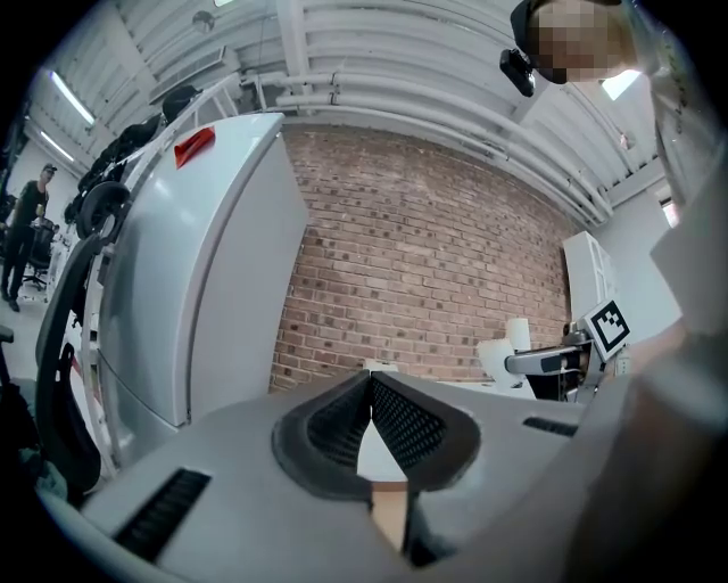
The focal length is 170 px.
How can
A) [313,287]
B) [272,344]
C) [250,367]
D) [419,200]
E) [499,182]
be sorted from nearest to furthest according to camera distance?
[250,367] < [272,344] < [313,287] < [419,200] < [499,182]

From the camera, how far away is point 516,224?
105.5 cm

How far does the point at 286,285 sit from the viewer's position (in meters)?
0.76

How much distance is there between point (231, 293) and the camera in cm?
38.8

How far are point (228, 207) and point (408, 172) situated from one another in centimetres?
114.4

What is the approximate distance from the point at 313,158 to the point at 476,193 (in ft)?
3.98

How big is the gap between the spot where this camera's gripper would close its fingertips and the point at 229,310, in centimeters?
46.7

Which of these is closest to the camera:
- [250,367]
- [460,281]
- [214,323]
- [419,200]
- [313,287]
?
[214,323]

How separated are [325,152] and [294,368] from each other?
141.4cm

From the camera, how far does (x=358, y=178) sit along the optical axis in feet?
3.29

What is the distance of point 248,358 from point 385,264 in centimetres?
74.4

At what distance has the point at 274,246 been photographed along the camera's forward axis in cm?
57.9

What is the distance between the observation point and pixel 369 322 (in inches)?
33.24

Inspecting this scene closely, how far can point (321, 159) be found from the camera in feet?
3.34

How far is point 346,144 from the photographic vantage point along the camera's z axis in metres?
1.06

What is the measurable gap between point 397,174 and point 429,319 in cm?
95.7

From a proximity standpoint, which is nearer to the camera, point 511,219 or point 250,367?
point 250,367

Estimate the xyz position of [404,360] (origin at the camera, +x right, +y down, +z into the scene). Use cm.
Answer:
(18.8, 35.8, 82.2)

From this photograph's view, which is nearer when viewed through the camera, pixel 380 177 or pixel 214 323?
pixel 214 323

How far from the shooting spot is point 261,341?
23.08 inches

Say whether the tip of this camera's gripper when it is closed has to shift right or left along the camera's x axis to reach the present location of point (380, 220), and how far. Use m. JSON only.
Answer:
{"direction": "right", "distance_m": 0.069}

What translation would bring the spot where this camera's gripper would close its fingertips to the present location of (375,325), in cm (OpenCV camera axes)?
(3.6, 12.4, 73.5)

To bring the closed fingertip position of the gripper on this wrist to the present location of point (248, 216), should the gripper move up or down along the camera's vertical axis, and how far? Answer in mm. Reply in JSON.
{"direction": "up", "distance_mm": 249}

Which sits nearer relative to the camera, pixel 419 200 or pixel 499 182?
pixel 419 200

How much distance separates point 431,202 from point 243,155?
1.04 meters

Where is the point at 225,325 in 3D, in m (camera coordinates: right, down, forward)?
(-0.375, 0.095, 0.377)

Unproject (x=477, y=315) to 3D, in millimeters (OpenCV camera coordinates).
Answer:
(637, 154, 894)
